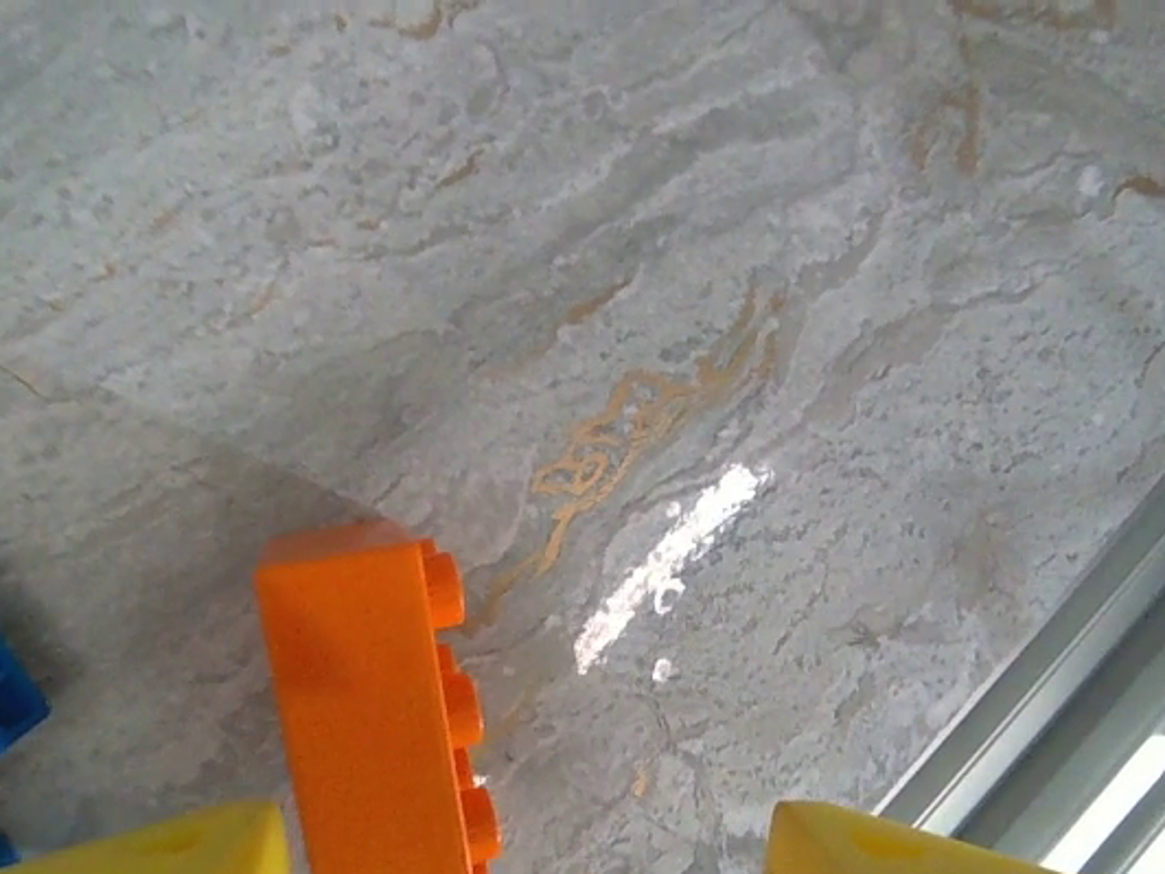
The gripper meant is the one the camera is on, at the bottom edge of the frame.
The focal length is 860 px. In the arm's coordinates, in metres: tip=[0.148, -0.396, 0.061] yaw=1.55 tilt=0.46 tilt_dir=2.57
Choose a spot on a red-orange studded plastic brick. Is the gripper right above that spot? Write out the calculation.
Red-orange studded plastic brick: pixel (377, 776)
Where the gripper would land: (486, 781)
Offset right in the image ≈ -0.014 m
Offset up in the image ≈ 0.004 m
Image right, in the arm's axes = (cos(yaw), sin(yaw)) = (cos(1.55), sin(1.55)) = (0.021, 1.000)
Image up, in the arm's axes = (-sin(yaw), cos(yaw)) = (-1.000, 0.021)
Move = offset right × image right + offset up × image up = -0.014 × (0.021, 1.000) + 0.004 × (-1.000, 0.021) = (-0.004, -0.014) m
New position = tip + move = (0.148, -0.396) + (-0.004, -0.014) = (0.144, -0.410) m
Distance to move = √((-0.004)² + (-0.014)²) = 0.015 m
Lined up (within 0.02 m)? 0.015 < 0.02, so yes
